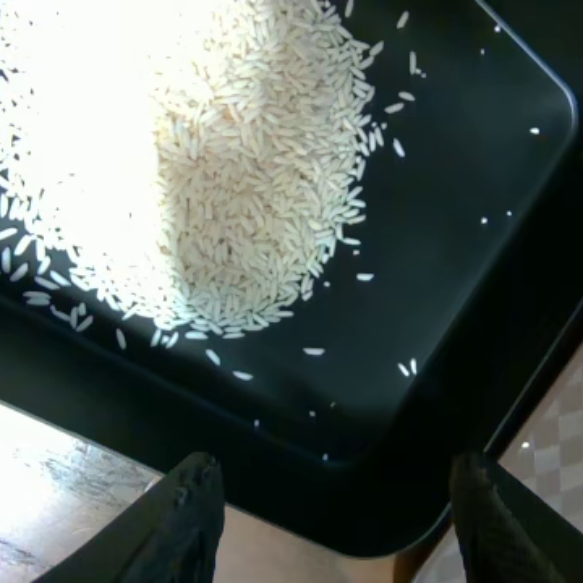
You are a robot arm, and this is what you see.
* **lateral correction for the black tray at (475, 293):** Right.
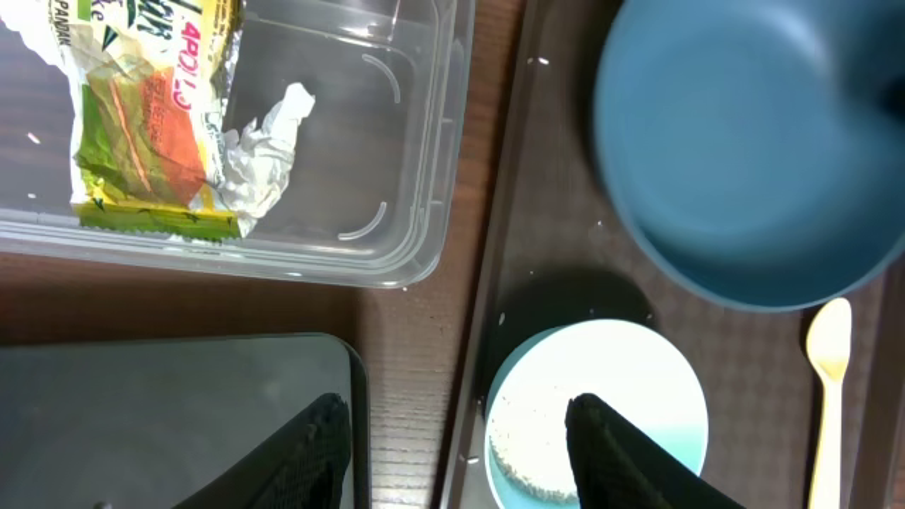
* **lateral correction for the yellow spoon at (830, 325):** Right.
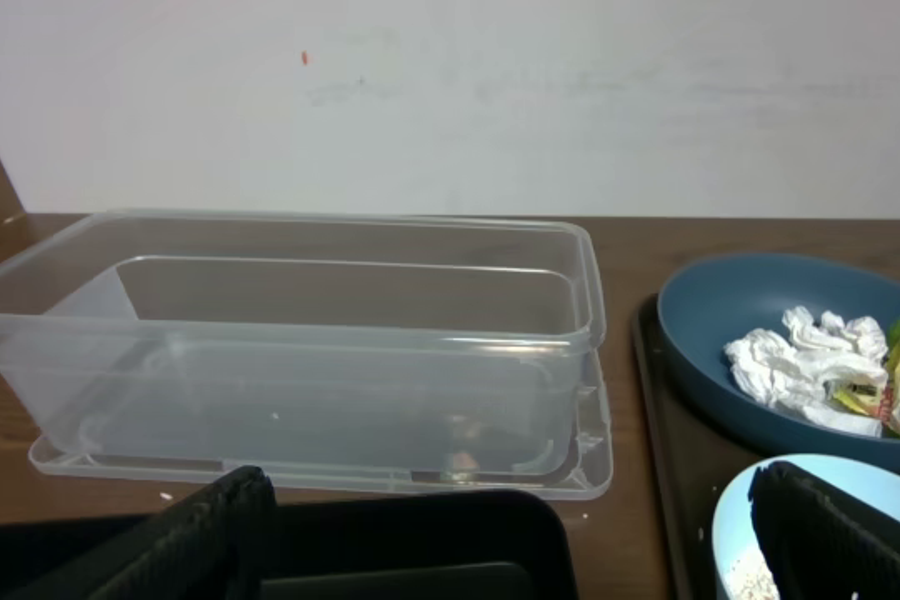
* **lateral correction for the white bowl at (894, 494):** Right.
